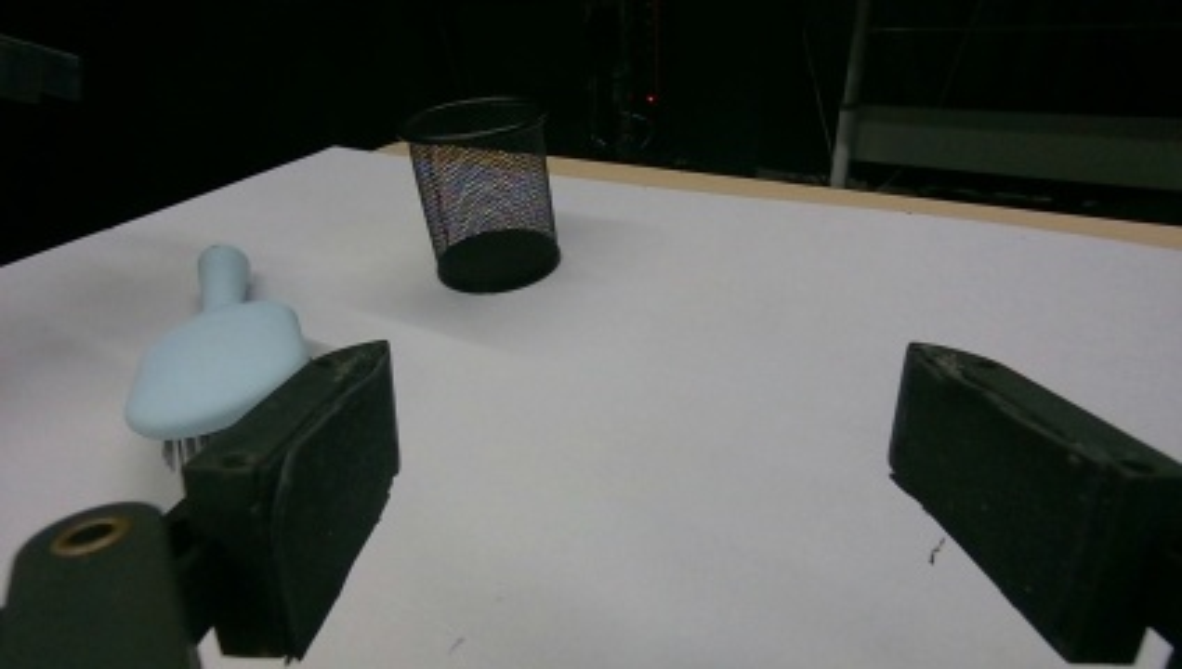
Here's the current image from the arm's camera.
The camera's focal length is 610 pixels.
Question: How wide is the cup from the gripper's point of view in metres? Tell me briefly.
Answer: Best guess: 0.076 m.

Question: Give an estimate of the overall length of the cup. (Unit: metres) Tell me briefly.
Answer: My estimate is 0.128 m.

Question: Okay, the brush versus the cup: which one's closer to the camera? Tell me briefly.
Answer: That's the brush.

